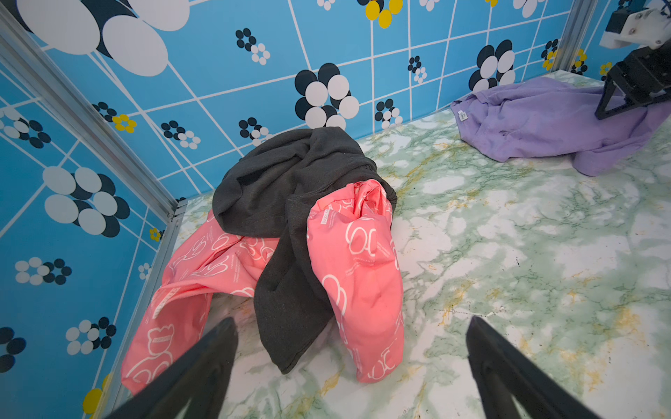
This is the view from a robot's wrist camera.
the spot at pixel (112, 44) camera depth (m) ... 0.42
the spot at pixel (493, 259) camera depth (m) ... 0.34
the spot at pixel (483, 302) camera depth (m) ... 0.31
the spot at pixel (245, 186) camera depth (m) ... 0.36
the spot at pixel (218, 262) camera depth (m) ... 0.29
the spot at pixel (528, 30) camera depth (m) ... 0.65
